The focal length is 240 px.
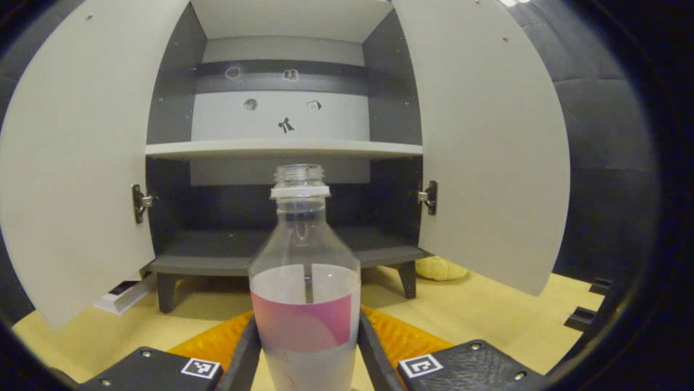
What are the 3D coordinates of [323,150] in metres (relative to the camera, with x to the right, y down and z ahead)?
(-0.034, -0.075, 0.336)

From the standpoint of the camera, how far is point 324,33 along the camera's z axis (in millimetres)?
559

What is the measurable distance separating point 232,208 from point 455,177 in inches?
18.84

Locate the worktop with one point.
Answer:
(492, 314)

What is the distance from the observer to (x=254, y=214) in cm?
52.4

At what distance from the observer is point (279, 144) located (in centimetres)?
29.9

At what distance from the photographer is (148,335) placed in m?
0.205

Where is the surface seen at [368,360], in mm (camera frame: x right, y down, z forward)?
(17, 101, 96)

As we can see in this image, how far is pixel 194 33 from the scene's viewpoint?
362 millimetres

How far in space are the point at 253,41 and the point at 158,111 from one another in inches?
16.30

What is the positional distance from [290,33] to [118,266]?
0.777 meters

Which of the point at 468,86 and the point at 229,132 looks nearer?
the point at 468,86

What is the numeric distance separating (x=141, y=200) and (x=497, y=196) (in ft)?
1.673

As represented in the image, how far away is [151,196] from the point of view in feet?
0.945

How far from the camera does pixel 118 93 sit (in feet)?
0.535

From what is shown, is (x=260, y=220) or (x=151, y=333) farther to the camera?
(x=260, y=220)

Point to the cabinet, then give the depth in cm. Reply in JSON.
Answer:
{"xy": [284, 146], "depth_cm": 30.1}

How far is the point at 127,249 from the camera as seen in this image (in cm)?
20.8

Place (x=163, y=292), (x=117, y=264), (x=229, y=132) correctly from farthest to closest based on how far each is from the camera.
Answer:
(x=229, y=132)
(x=163, y=292)
(x=117, y=264)
